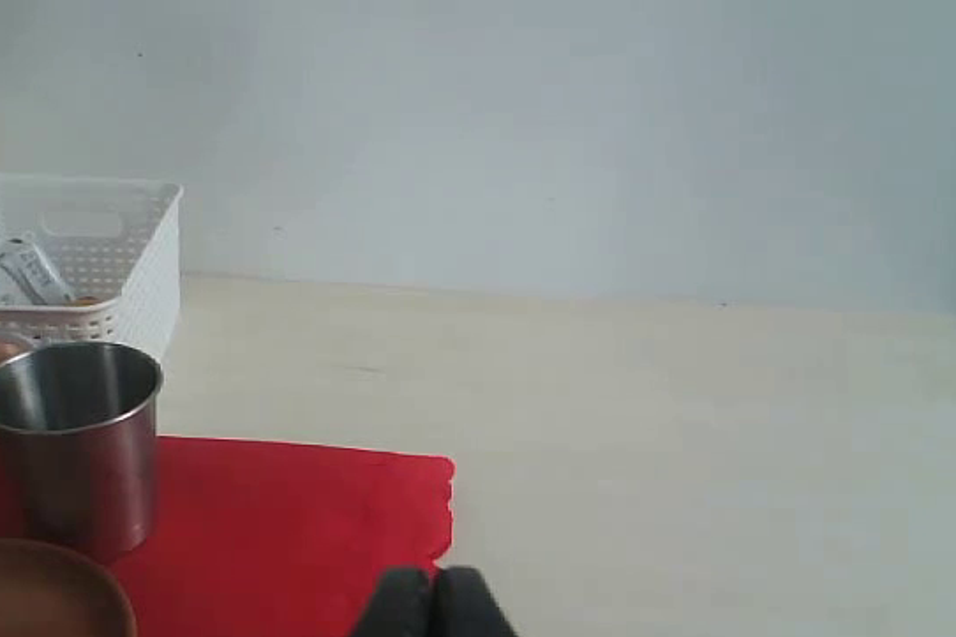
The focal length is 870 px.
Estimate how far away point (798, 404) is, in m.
0.567
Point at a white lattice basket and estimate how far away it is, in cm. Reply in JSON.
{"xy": [104, 230], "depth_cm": 62.6}
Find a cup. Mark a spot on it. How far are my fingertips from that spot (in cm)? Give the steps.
Where the fingertips would meet: pixel (436, 631), depth ≈ 12.0 cm
Cup: pixel (66, 410), depth ≈ 41.7 cm
Forward = object depth - fingertip depth = 41.7 - 12.0 = 29.7 cm
Right of the fingertips ≈ -17.3 cm
Down from the fingertips ≈ -2.3 cm
Distance = √(forward² + right² + down²) = √(29.7² + (-17.3)² + (-2.3)²) = 34.4 cm
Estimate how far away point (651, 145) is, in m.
0.630
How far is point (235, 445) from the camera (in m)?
0.463
